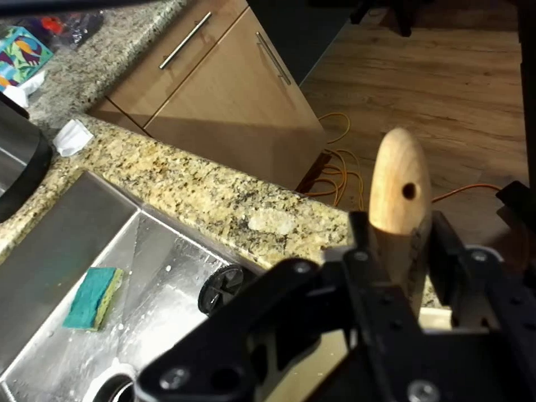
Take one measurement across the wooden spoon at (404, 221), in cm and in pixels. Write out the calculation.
True size ≈ 2.3 cm
Edges: (367, 218), (429, 224)
Size in the image = √((429 − 367)² + (224 − 218)²) = 62 px
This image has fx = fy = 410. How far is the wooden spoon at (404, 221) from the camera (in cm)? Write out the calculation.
Distance = focal length × true size / size in the image = 410 × 2.3 / 62 = 15.2 cm
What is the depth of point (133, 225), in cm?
82.5
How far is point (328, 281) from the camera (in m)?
0.124
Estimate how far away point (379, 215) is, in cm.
15.3
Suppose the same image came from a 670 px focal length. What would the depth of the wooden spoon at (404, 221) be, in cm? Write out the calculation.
Distance = focal length × true size / size in the image = 670 × 2.3 / 62 = 24.9 cm
